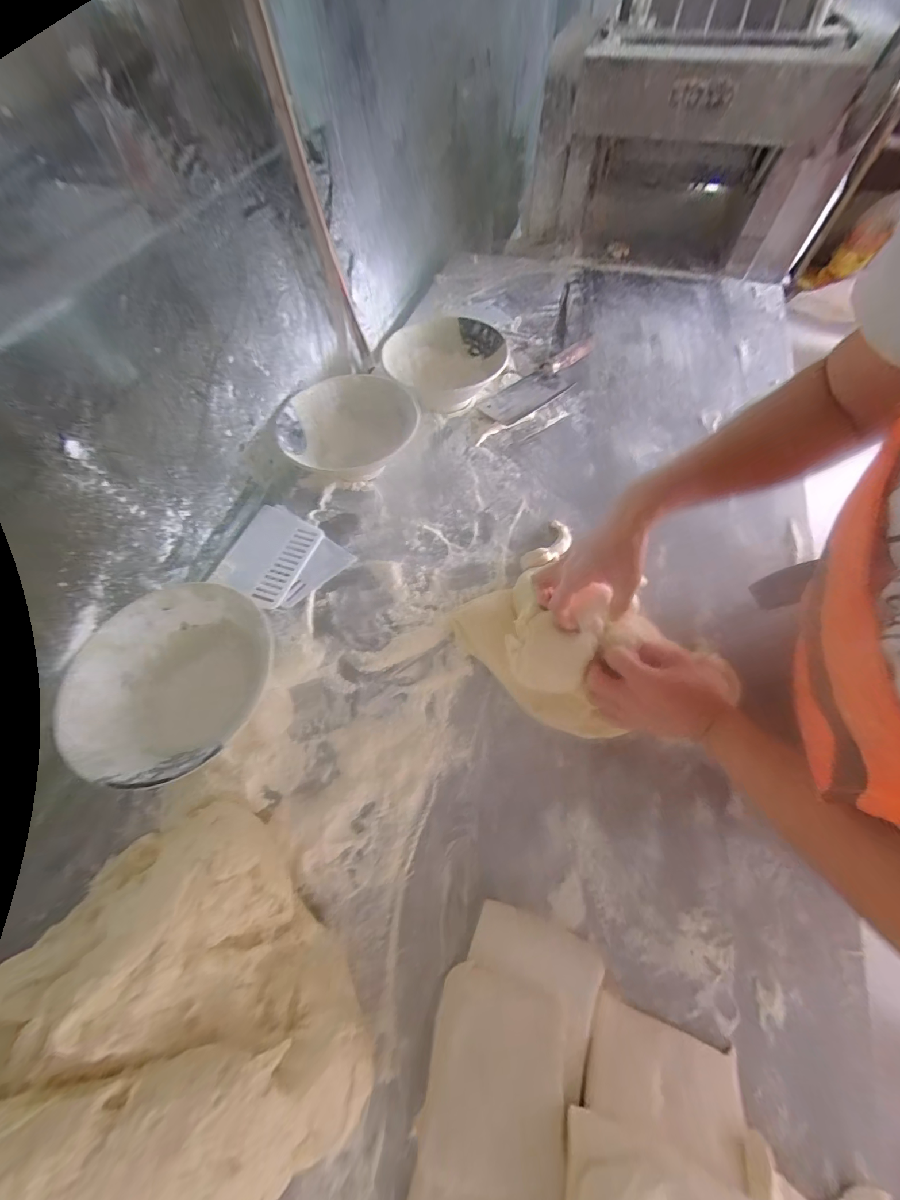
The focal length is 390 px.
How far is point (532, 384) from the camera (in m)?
0.727
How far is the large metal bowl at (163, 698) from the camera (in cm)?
45.5
